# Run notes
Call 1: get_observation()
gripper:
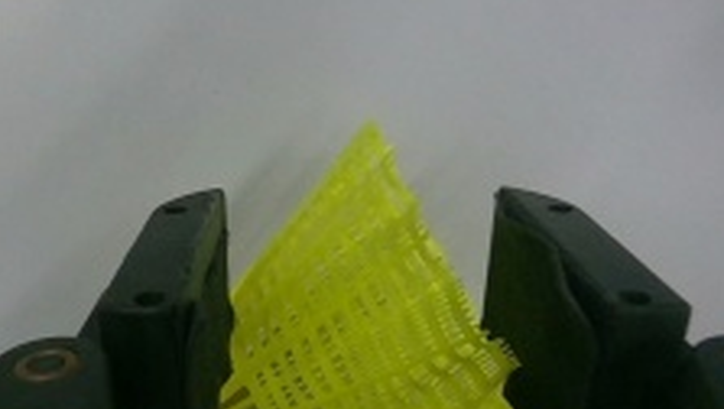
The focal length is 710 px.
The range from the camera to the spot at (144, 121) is 14.7 centimetres.
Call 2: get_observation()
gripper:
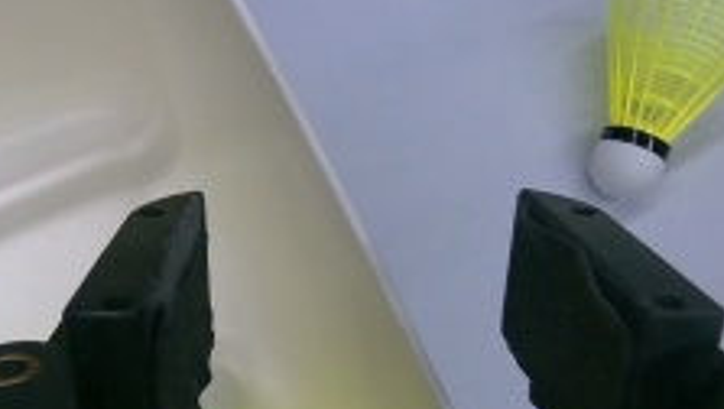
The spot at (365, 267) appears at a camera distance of 27.2 centimetres.
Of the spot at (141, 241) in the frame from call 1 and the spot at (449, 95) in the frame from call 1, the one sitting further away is the spot at (449, 95) in the frame from call 1.
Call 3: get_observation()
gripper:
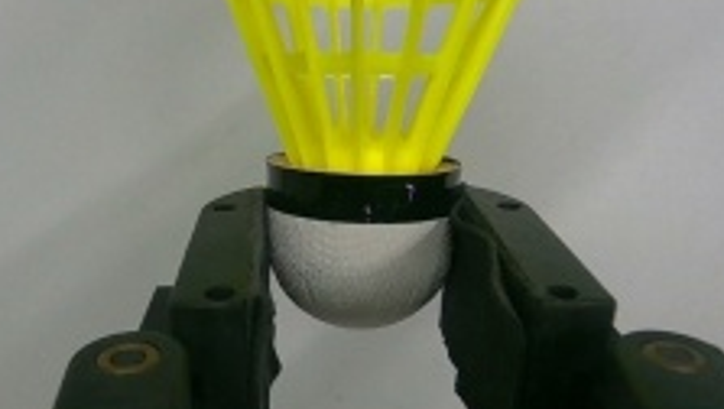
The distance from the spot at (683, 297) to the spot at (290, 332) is 9.9 centimetres.
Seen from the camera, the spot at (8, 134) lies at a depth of 16.1 centimetres.
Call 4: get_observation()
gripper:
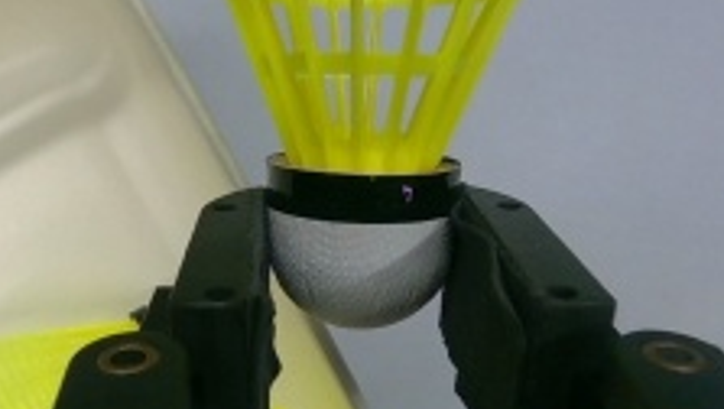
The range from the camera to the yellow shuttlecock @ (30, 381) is 23.7 centimetres.
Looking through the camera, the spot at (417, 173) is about 9.8 centimetres away.
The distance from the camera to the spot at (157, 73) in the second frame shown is 27.8 centimetres.
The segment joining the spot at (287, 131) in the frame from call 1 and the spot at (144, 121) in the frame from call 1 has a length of 3.0 centimetres.
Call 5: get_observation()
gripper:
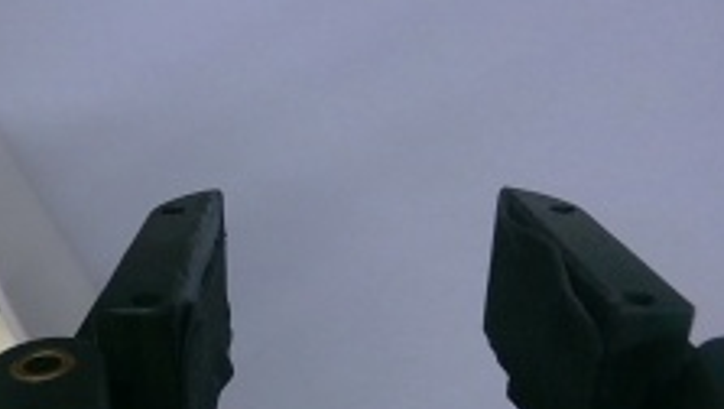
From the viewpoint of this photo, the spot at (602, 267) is 8.8 centimetres away.
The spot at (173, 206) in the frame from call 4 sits 26.5 centimetres from the camera.
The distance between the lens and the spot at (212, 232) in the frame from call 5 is 10.1 centimetres.
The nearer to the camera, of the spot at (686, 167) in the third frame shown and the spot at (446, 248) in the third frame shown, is the spot at (446, 248) in the third frame shown.
